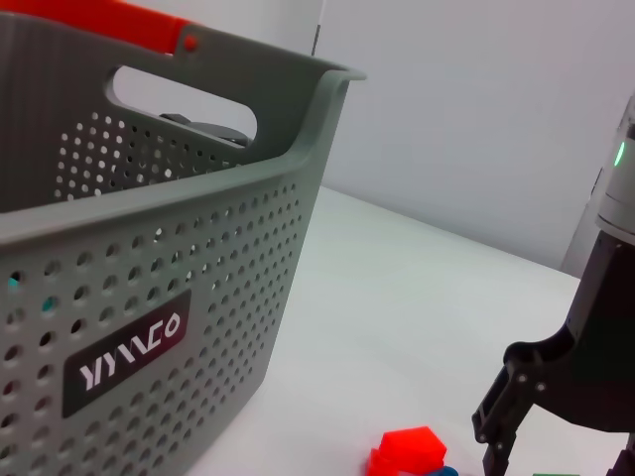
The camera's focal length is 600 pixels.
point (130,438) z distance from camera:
8.4 inches
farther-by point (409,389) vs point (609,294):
7.7 inches
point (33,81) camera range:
15.8 inches
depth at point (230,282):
9.7 inches
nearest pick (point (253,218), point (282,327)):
Point (253,218)
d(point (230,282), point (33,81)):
9.7 inches
